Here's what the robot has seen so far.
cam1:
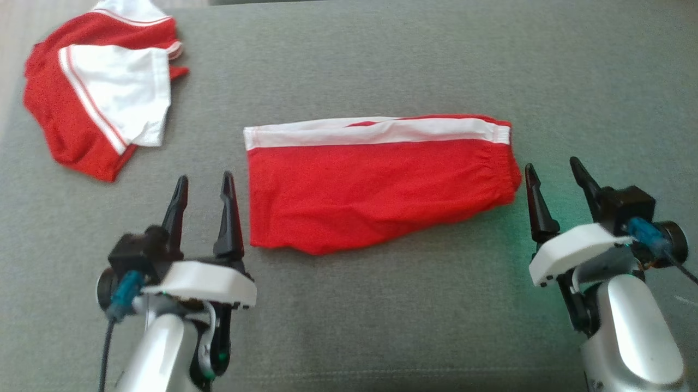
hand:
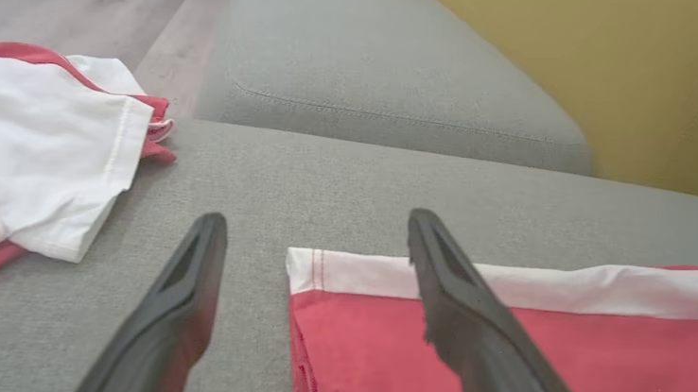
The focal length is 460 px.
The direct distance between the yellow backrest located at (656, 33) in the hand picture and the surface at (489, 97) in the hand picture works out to 24 cm.
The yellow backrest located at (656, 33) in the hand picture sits 66 cm from the camera.
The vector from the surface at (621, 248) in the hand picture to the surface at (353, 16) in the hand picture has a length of 61 cm.
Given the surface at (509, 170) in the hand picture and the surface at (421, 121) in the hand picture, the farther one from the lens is the surface at (421, 121) in the hand picture.
